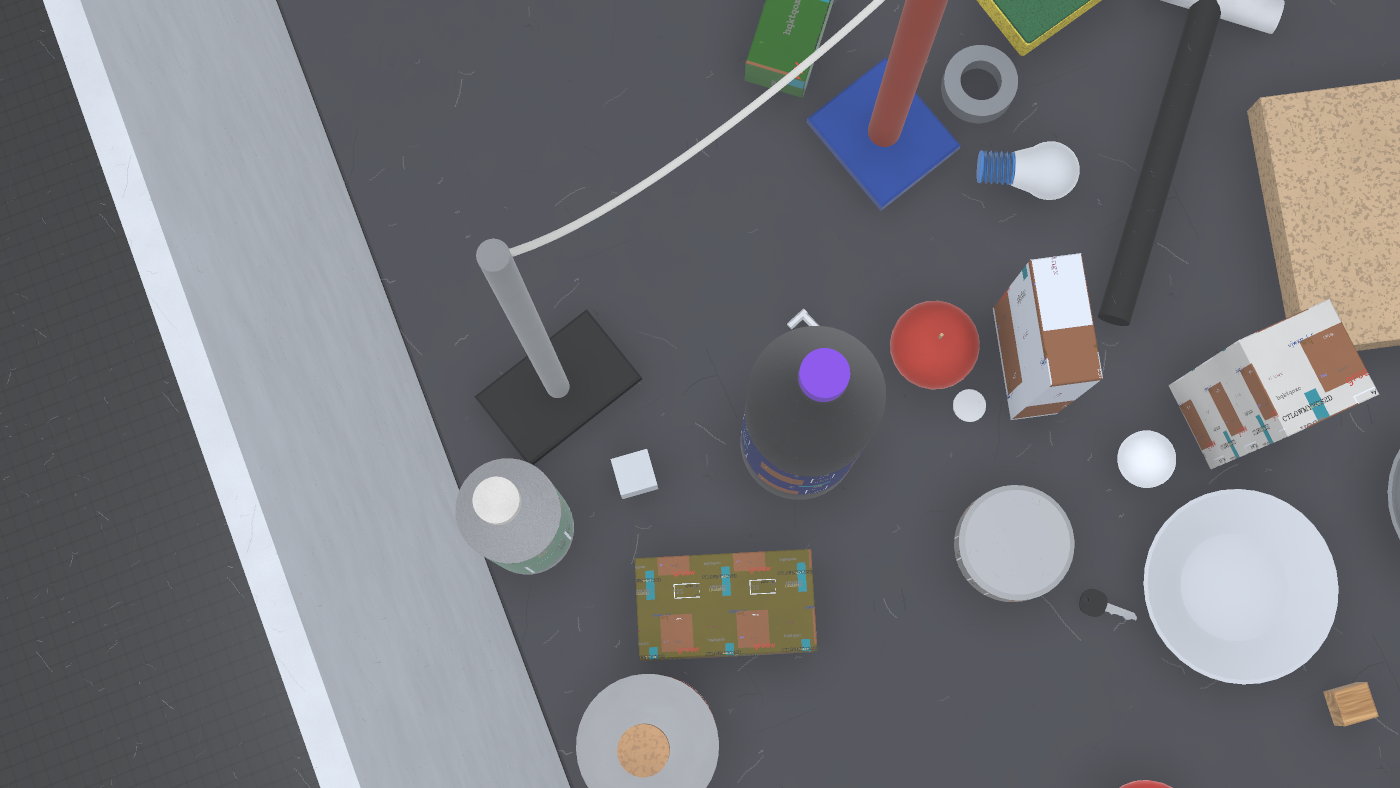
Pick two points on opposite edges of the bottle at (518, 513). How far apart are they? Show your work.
Actual size ≈ 6.7 cm
Endpoints: (479, 553), (550, 482)
Size in the image = √((550 - 479)² + (553 - 482)²) = 100 px
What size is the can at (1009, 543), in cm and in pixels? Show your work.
Actual size ≈ 8.7 cm
Endpoints: (954, 543), (1073, 543)
Size in the image = 1073 - 954 = 119 px
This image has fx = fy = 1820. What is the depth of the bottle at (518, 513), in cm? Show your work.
Distance from the camera = focal length × actual size / size in the image = 1820 × 6.7 / 100 = 121.9 cm
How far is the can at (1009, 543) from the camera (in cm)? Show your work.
Distance from the camera = focal length × actual size / size in the image = 1820 × 8.7 / 119 = 133.1 cm
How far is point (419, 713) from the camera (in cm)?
126.4
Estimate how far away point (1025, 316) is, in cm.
128.0
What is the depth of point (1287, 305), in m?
1.391
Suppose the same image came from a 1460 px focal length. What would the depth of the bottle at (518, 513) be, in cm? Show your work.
Distance from the camera = focal length × actual size / size in the image = 1460 × 6.7 / 100 = 97.8 cm
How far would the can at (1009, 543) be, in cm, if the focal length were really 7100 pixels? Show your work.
Distance from the camera = focal length × actual size / size in the image = 7100 × 8.7 / 119 = 519.1 cm
